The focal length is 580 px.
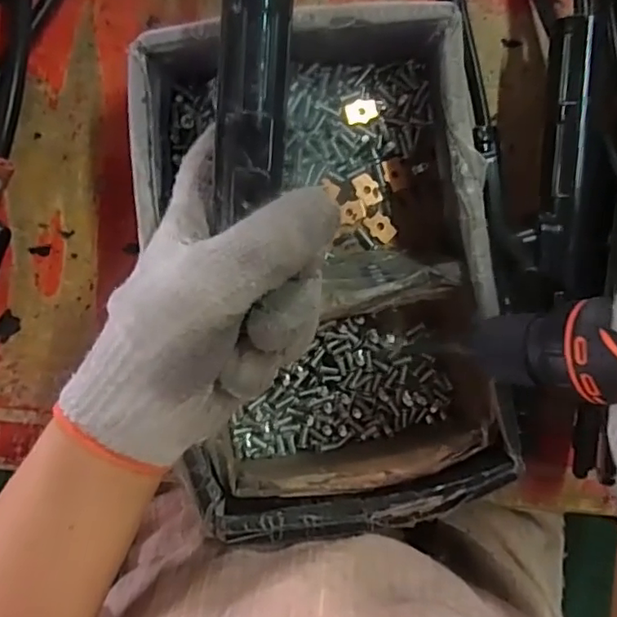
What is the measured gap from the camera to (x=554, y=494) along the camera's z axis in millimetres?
366

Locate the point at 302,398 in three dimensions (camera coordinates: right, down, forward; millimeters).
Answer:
(-3, 50, 338)

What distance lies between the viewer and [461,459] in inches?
12.22

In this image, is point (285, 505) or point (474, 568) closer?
point (285, 505)

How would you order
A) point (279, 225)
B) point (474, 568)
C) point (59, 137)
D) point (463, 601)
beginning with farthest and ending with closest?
point (474, 568)
point (59, 137)
point (463, 601)
point (279, 225)

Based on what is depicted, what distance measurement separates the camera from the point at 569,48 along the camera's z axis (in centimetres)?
30.7

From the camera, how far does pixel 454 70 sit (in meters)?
0.29

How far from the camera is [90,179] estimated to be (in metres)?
0.33

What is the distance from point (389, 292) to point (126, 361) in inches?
5.53

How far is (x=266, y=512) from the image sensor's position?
303 millimetres

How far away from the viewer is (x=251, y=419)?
33.7 cm

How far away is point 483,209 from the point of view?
0.985ft

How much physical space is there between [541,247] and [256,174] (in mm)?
172

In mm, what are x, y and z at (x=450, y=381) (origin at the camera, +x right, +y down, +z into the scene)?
(85, 43, 346)

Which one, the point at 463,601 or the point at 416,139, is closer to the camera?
the point at 463,601

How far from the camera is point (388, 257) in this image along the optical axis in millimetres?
335

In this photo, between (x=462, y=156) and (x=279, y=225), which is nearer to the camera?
(x=279, y=225)

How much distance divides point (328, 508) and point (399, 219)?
0.544 feet

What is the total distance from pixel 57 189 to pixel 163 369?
0.518 feet

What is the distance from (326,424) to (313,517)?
0.06 meters

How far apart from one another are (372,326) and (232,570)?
145 millimetres

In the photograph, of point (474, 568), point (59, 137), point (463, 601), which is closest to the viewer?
point (463, 601)

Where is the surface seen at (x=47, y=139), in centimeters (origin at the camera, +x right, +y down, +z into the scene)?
(-14.5, -9.5, 32.1)
